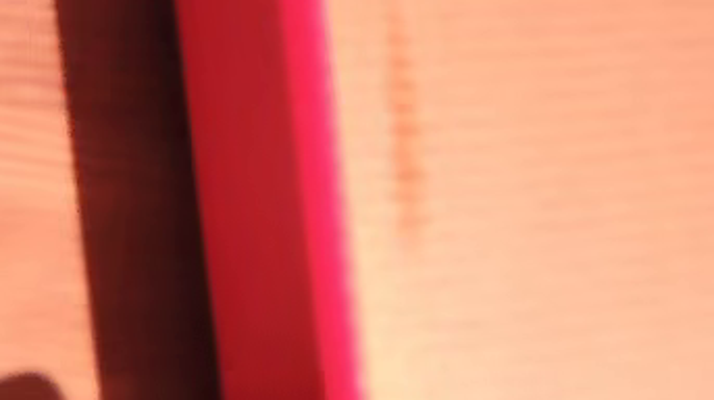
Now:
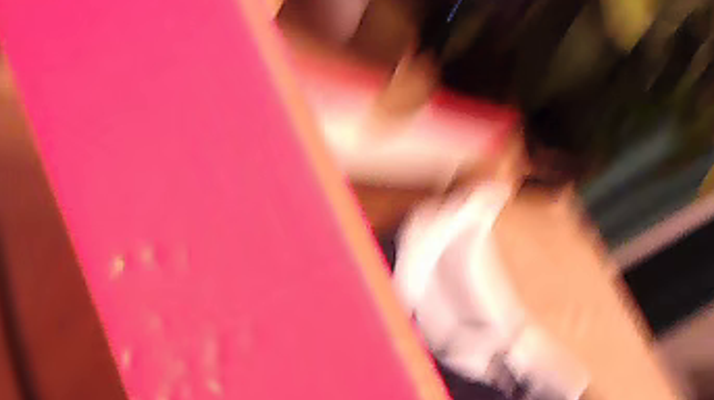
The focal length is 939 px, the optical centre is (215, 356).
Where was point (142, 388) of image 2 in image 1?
moved
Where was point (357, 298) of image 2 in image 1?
moved
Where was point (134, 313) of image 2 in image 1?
moved
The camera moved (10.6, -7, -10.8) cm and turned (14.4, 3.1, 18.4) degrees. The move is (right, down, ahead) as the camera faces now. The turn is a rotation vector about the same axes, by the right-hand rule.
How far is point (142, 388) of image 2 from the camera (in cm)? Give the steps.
In image 1: it moved, so can't triangulate
Depth by eye: about 14.2 cm
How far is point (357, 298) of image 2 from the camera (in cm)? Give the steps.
In image 1: it moved, so can't triangulate
Depth by eye: about 12.7 cm
